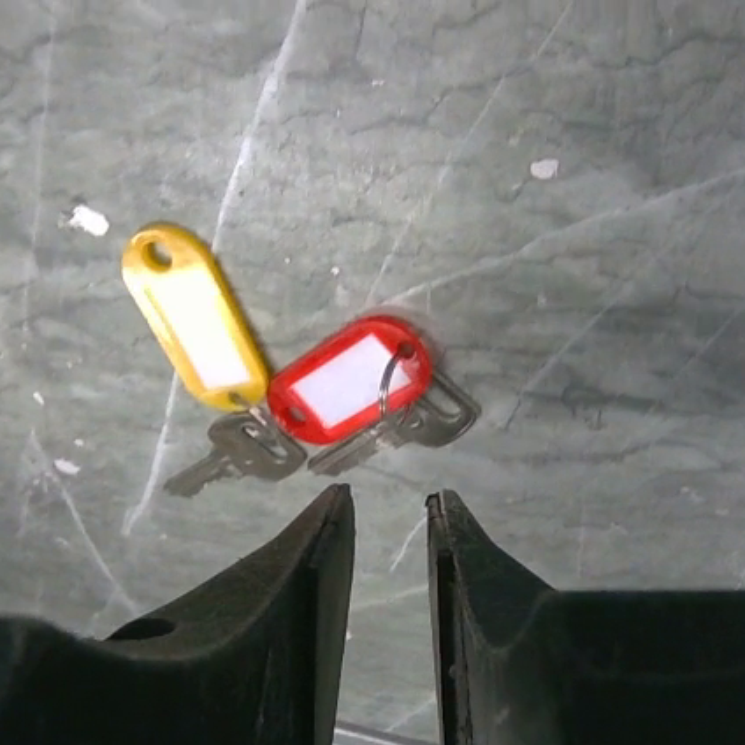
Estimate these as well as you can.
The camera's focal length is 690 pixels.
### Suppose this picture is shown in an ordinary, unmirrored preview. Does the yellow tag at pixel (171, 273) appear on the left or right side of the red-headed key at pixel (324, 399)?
left

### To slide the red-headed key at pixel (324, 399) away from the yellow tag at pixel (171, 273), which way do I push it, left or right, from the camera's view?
right

